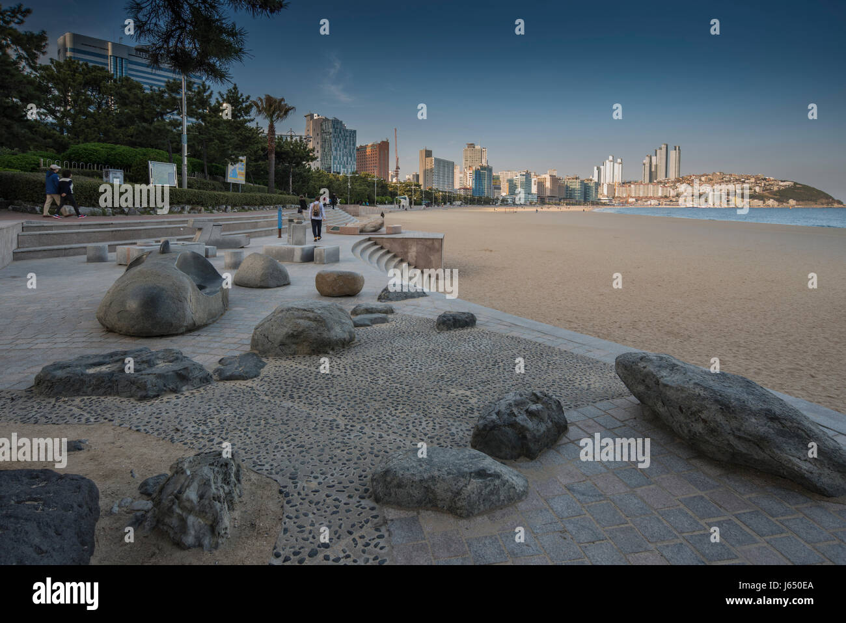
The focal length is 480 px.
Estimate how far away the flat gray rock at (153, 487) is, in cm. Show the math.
Edge pixels: (165, 473), (147, 496)
Real span ~ 17.9 cm
Span in pixels = sqrt((165 - 147)**2 + (496 - 473)**2) = 29 px
Distance from the camera = focal length * real span / span in pixels = 480 * 17.9 / 29 = 296.3 cm
